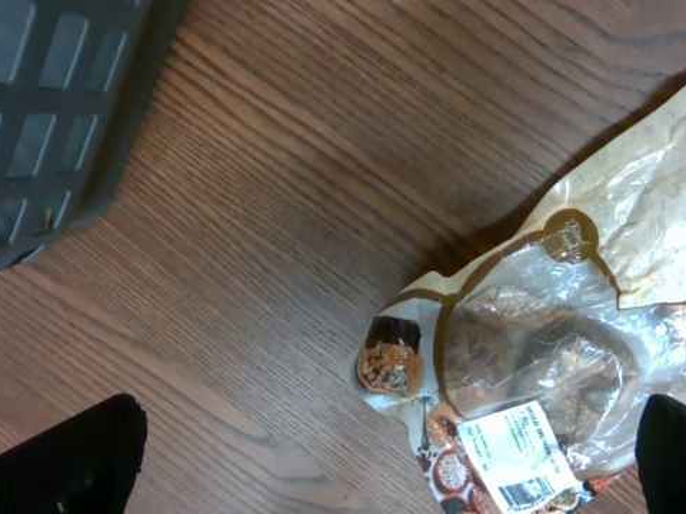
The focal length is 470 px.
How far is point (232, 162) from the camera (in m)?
0.240
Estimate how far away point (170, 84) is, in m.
0.238
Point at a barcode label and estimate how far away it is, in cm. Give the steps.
Position in the image: (519, 463)
Endpoints: (480, 476), (554, 440)
Size in the image = sqrt((554 - 480)**2 + (476 - 440)**2) = 82 px
Actual size ~ 3.9 cm
Depth = focal length * actual size / size in the image = 470 * 3.9 / 82 = 22.4 cm
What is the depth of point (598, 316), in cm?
19.9
